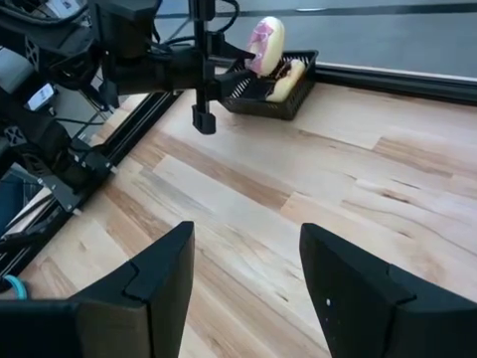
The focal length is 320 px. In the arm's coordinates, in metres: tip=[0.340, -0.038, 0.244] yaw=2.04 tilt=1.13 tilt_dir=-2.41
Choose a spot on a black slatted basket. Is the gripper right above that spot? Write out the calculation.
Black slatted basket: at (269, 88)
Going straight down, the gripper lands: below the image
Gap right in the image ≈ -0.032 m
Gap up in the image ≈ 0.377 m
Image right, in the arm's axes = (cos(yaw), sin(yaw)) = (cos(2.04), sin(2.04)) = (-0.452, 0.892)
Image up, in the arm's axes = (-sin(yaw), cos(yaw)) = (-0.892, -0.452)
Move = gap right × image right + gap up × image up = -0.032 × (-0.452, 0.892) + 0.377 × (-0.892, -0.452) = (-0.322, -0.199) m
Target = tip + move = (0.340, -0.038) + (-0.322, -0.199) = (0.018, -0.237) m
Distance to move = √((-0.322)² + (-0.199)²) = 0.379 m
Lined up (within 0.02 m)? 0.379 ≥ 0.02, so no
